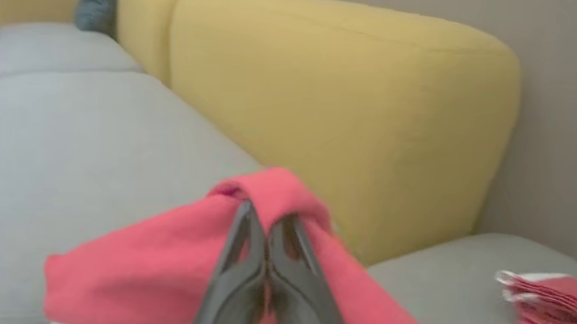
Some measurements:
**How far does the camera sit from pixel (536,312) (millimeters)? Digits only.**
457

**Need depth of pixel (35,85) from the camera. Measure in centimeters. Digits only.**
113.8

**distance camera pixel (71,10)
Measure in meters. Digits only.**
2.264

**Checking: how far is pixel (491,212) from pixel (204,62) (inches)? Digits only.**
34.1

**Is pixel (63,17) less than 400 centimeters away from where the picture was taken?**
Yes.

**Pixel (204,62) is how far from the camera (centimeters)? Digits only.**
119.0

